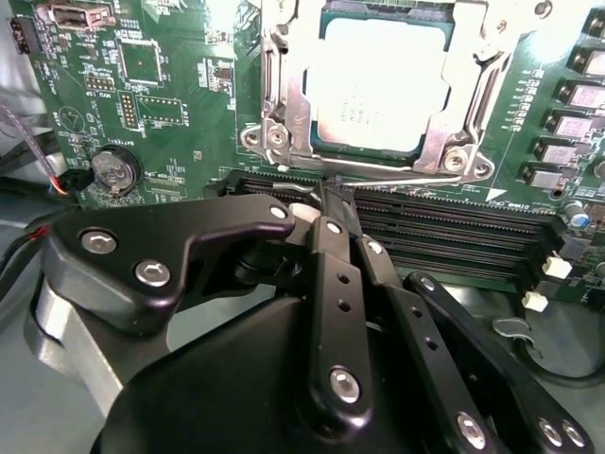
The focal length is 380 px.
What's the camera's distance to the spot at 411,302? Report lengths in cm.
9.9 centimeters.

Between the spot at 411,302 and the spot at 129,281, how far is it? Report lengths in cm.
6.9 centimeters.

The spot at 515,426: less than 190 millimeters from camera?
Yes.

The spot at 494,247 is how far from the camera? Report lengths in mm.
166 millimeters.

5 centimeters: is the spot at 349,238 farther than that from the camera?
Yes.

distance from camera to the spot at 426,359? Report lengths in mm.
78 millimeters.

